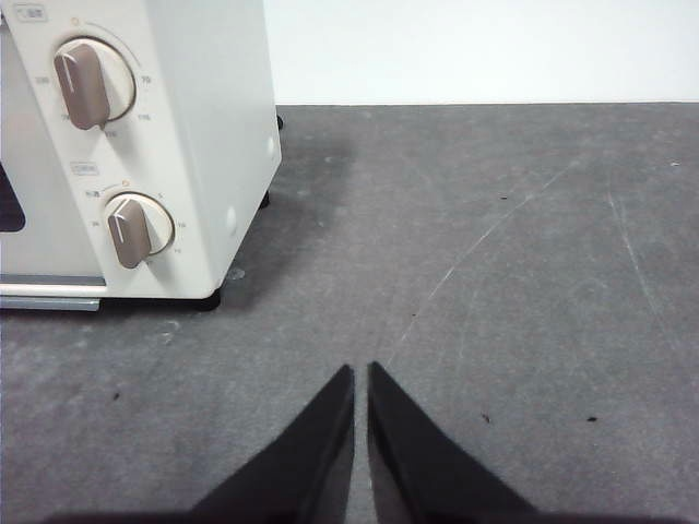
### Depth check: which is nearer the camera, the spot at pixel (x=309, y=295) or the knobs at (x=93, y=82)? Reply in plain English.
The knobs at (x=93, y=82) is closer.

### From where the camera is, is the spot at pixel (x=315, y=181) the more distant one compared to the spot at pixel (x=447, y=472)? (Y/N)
Y

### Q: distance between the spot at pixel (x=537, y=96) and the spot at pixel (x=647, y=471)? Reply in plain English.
About 575 mm.

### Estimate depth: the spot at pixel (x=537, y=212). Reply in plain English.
I'd say 429 mm.

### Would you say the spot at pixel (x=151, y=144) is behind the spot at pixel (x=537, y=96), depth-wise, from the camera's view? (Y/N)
N

